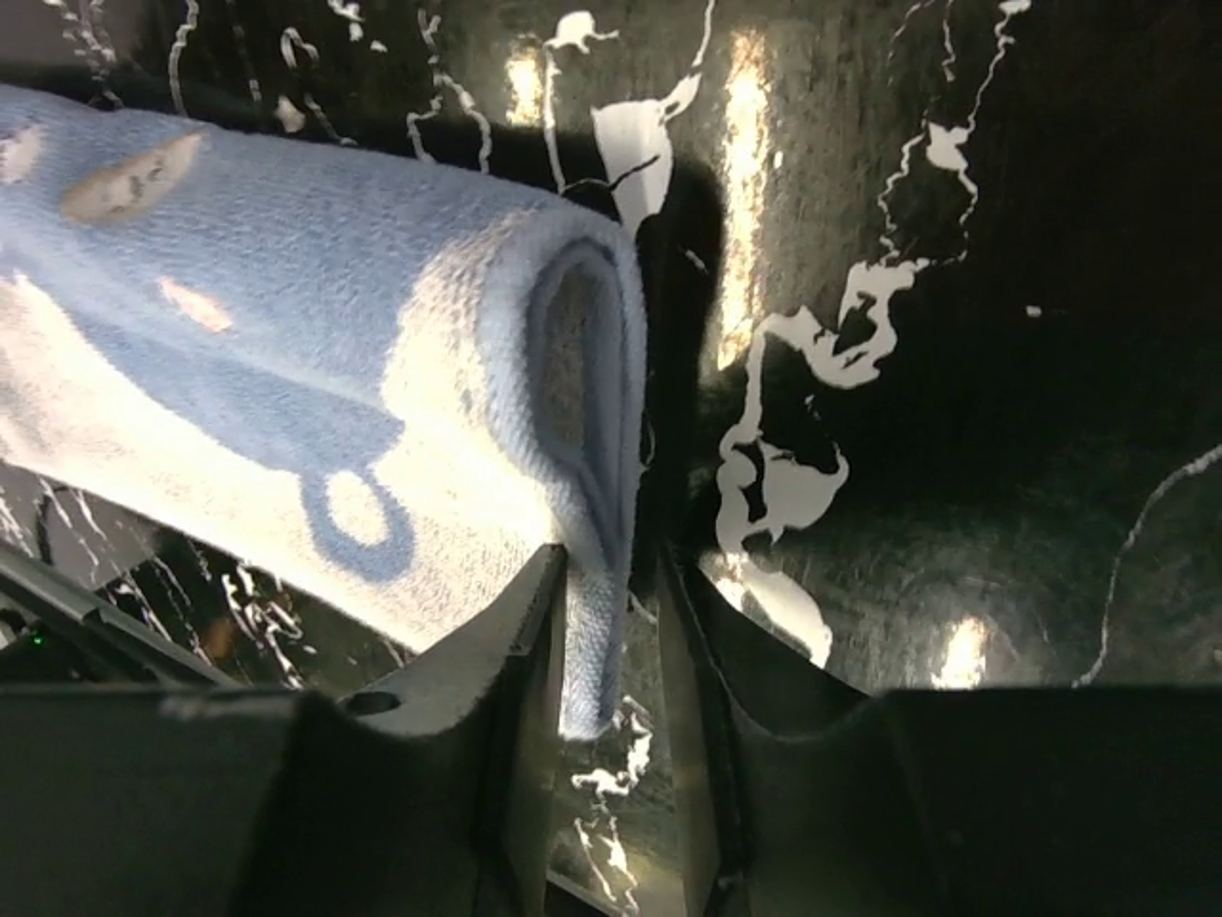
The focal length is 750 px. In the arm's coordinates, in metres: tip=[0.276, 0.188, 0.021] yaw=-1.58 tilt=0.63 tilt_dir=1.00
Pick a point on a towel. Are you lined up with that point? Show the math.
Towel: at (354, 367)
Where the gripper would land if lowered vertically: (609, 564)
Error right in the picture ≈ -0.032 m
Error up in the picture ≈ 0.046 m
Picture right, in the arm's axes = (cos(yaw), sin(yaw)) = (cos(-1.58), sin(-1.58)) = (-0.009, -1.000)
Picture up, in the arm's axes = (-sin(yaw), cos(yaw)) = (1.000, -0.009)
Move = error right * picture right + error up * picture up = -0.032 * (-0.009, -1.000) + 0.046 * (1.000, -0.009) = (0.046, 0.032) m
Target = tip + move = (0.276, 0.188) + (0.046, 0.032) = (0.322, 0.220) m
Length of the move = sqrt(0.046^2 + 0.032^2) = 0.056 m
Lined up (within 0.02 m)? 0.056 >= 0.02, so no
